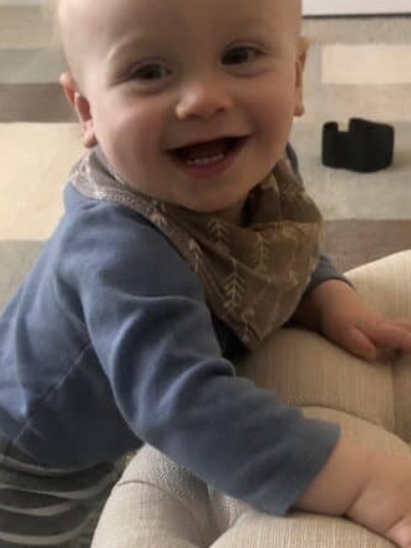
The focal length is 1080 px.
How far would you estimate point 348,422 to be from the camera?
70cm

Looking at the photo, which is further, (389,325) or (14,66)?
(14,66)

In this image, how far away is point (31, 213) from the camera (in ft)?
6.29

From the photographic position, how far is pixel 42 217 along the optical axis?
6.23ft

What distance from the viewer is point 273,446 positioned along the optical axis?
61 cm

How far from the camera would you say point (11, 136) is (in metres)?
2.31

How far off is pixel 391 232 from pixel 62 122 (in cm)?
90

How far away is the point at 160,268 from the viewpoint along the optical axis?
2.16 feet

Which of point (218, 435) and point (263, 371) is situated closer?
point (218, 435)

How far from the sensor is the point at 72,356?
691mm

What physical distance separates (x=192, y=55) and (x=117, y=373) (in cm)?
20

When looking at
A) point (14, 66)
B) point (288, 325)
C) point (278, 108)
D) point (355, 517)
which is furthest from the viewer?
point (14, 66)

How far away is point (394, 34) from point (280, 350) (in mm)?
2376

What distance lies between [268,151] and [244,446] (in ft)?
0.69

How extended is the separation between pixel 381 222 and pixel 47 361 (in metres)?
1.18

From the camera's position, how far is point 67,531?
2.52 feet

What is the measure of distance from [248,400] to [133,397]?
0.07 metres

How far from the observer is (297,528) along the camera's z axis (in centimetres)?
58

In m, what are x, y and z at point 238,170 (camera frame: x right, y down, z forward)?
(0.02, -0.07, 0.71)

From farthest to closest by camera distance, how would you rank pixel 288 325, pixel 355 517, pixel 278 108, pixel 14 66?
pixel 14 66
pixel 288 325
pixel 278 108
pixel 355 517

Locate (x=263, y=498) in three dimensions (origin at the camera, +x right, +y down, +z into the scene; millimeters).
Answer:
(33, 128, 603)

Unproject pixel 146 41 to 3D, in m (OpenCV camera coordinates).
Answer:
(-0.04, -0.14, 0.67)

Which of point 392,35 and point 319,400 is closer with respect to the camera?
point 319,400
